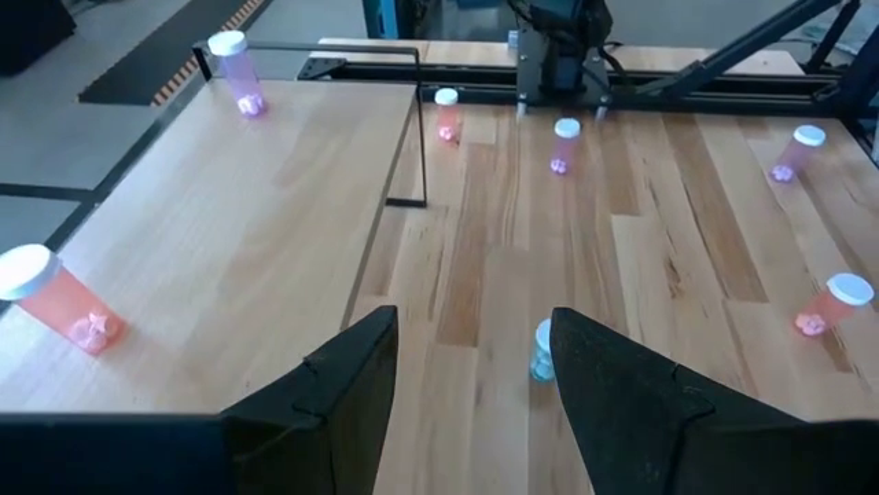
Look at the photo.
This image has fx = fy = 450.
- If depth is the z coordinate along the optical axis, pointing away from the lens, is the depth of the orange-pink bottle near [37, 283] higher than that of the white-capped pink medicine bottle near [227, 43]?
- no
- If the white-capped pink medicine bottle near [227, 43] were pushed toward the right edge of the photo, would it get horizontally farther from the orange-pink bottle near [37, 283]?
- yes
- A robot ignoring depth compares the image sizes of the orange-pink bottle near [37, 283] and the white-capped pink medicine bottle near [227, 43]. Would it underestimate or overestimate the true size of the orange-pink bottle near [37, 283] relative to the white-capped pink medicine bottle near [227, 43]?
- overestimate
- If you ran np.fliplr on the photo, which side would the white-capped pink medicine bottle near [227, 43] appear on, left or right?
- right
